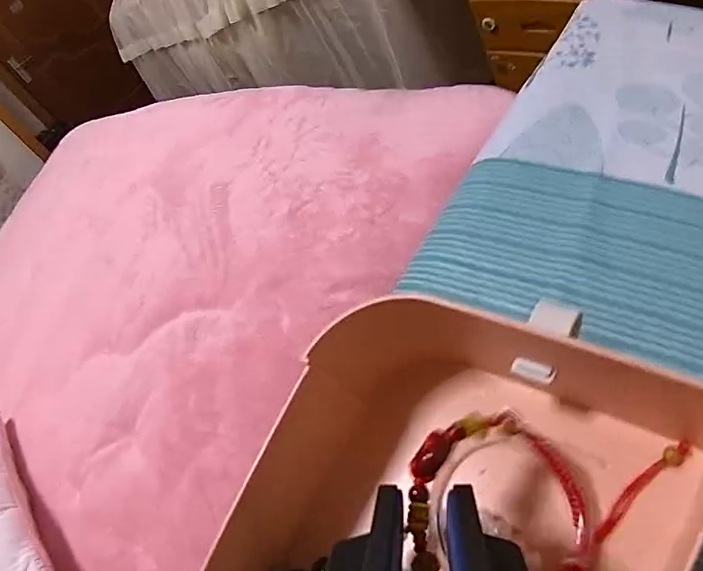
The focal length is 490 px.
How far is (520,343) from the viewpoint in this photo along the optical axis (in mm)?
138

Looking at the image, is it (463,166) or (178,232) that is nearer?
(463,166)

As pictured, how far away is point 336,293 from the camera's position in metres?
0.43

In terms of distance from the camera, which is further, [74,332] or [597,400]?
[74,332]

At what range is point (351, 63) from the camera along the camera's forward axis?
1.29 m

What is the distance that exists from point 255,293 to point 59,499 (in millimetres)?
356

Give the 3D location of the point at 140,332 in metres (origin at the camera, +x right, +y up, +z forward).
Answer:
(-0.257, -0.047, 0.548)

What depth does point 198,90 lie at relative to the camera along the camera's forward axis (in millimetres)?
1789

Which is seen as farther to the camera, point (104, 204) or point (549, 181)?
point (104, 204)

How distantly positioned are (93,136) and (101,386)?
3.305 ft

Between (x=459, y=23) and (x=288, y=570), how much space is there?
127.8 centimetres

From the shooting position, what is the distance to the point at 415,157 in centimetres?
47.7

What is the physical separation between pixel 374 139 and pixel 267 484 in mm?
444

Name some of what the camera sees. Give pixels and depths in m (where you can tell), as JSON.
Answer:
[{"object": "red cord bracelet", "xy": [547, 469]}, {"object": "small white clasp", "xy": [533, 370], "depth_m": 0.142}]

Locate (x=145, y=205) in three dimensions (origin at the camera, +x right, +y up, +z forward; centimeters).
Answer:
(-33.4, 14.0, 73.4)

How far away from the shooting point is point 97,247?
760 mm

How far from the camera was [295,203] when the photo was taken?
523mm

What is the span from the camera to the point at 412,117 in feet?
1.72
